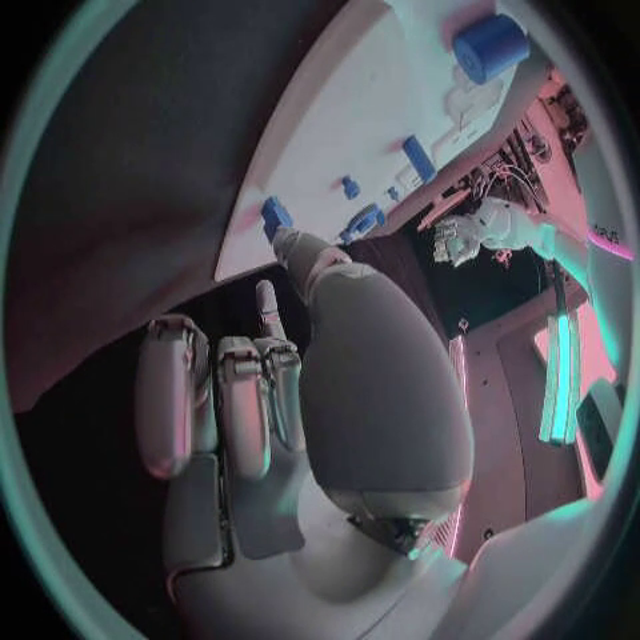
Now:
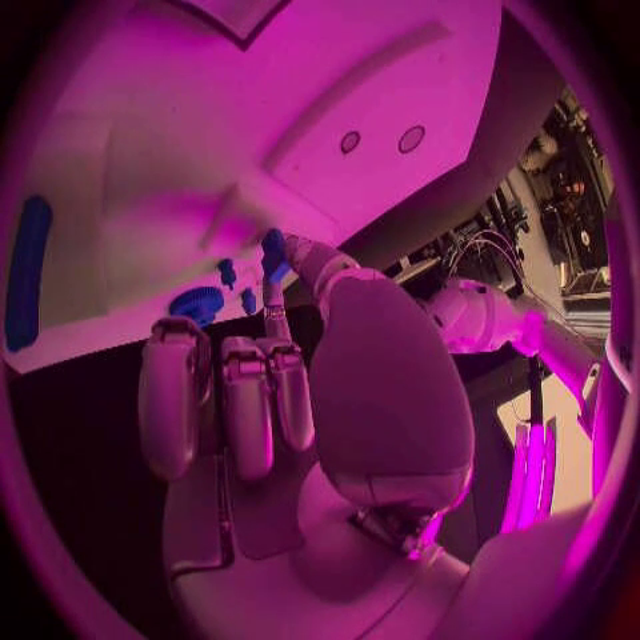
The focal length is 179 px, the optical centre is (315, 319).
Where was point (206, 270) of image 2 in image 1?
[384, 191]
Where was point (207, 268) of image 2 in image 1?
[385, 191]
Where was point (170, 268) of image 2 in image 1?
[380, 187]
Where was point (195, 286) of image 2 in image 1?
[372, 202]
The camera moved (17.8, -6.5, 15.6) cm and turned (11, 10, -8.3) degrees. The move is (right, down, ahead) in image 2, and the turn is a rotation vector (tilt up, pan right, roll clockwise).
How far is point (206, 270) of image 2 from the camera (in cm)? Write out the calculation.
In image 1: (384, 191)
Lens distortion: too large to triangulate
Estimated depth ≈ 13.7 cm
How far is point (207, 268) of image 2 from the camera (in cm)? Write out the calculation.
In image 1: (385, 191)
Lens distortion: too large to triangulate
Estimated depth ≈ 13.7 cm
